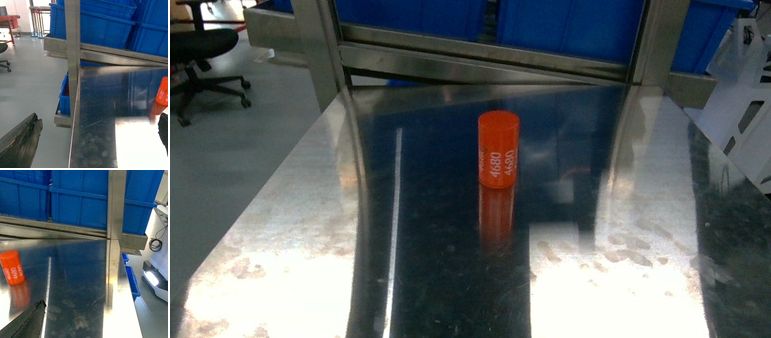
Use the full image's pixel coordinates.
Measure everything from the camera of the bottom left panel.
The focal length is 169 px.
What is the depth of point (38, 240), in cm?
75.5
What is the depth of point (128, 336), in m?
0.320
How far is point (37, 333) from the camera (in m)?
0.093
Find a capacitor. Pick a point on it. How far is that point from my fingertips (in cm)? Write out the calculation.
Where the fingertips would meet: pixel (110, 305), depth: about 10.1 cm
Capacitor: pixel (11, 267), depth: about 43.3 cm
Ahead = object depth - fingertip depth = 43.3 - 10.1 = 33.2 cm
Right of the fingertips: about -22.4 cm
Down from the fingertips: about -2.4 cm
Straight-line distance = sqrt(ahead^2 + right^2 + down^2) = sqrt(33.2^2 + (-22.4)^2 + (-2.4)^2) = 40.1 cm
